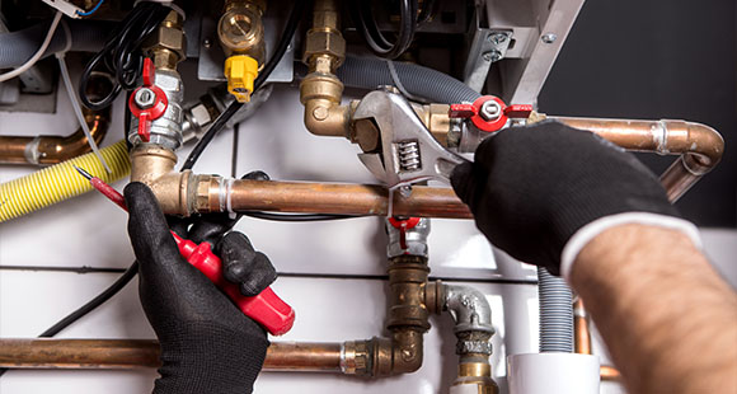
1. Length of the copper pipe at x=342, y=198 (longest side)?
17.5 centimeters
2. Guess the length of the brass fitting at x=397, y=324.
9.2 centimeters
3. depth from camera for the grey hose at x=405, y=76
71.1 centimeters
4. Would a 16 centimeters slot accommodate the black work glove at x=550, y=188 widthwise?
yes
5. How much is the width of the white cable at x=79, y=109?
0.6 centimeters
